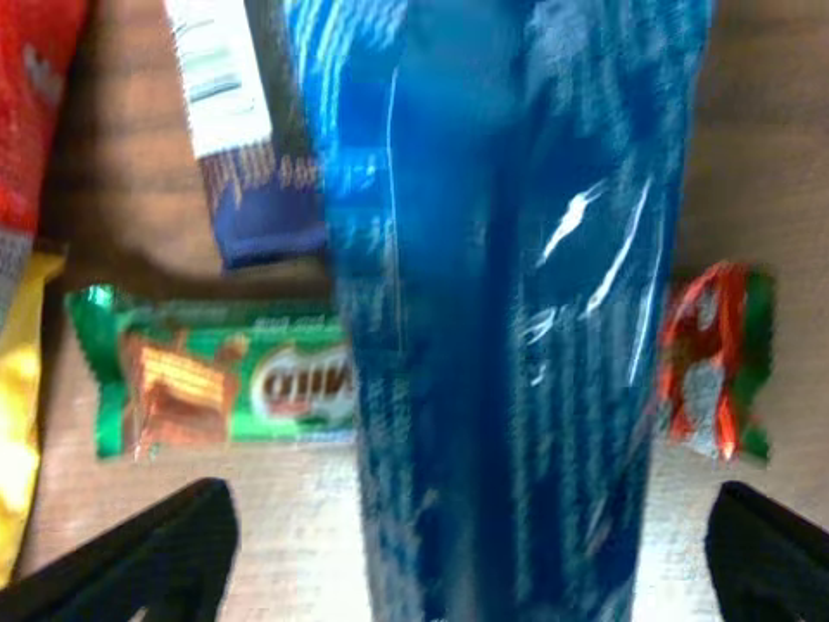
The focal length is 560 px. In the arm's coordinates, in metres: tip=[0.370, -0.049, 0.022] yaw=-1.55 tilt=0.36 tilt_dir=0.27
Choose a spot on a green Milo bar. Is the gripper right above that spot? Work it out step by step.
Green Milo bar: at (204, 389)
Where the gripper would land: (462, 509)
Gap right in the image ≈ -0.053 m
Gap up in the image ≈ 0.016 m
Image right, in the arm's axes = (cos(yaw), sin(yaw)) = (cos(-1.55), sin(-1.55)) = (0.021, -1.000)
Image up, in the arm's axes = (-sin(yaw), cos(yaw)) = (1.000, 0.021)
Move = gap right × image right + gap up × image up = -0.053 × (0.021, -1.000) + 0.016 × (1.000, 0.021) = (0.015, 0.053) m
New position = tip + move = (0.370, -0.049) + (0.015, 0.053) = (0.385, 0.004) m
Length of the move = √(0.015² + 0.053²) = 0.055 m
Lined up (within 0.02 m)? 0.055 ≥ 0.02, so no
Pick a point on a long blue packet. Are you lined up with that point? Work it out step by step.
Long blue packet: at (506, 294)
Where the gripper would land: (462, 509)
Gap right in the image ≈ 0.008 m
Gap up in the image ≈ 0.039 m
Image right, in the arm's axes = (cos(yaw), sin(yaw)) = (cos(-1.55), sin(-1.55)) = (0.021, -1.000)
Image up, in the arm's axes = (-sin(yaw), cos(yaw)) = (1.000, 0.021)
Move = gap right × image right + gap up × image up = 0.008 × (0.021, -1.000) + 0.039 × (1.000, 0.021) = (0.039, -0.007) m
New position = tip + move = (0.370, -0.049) + (0.039, -0.007) = (0.409, -0.056) m
Length of the move = √(0.039² + (-0.007)²) = 0.040 m
Lined up (within 0.02 m)? 0.040 ≥ 0.02, so no
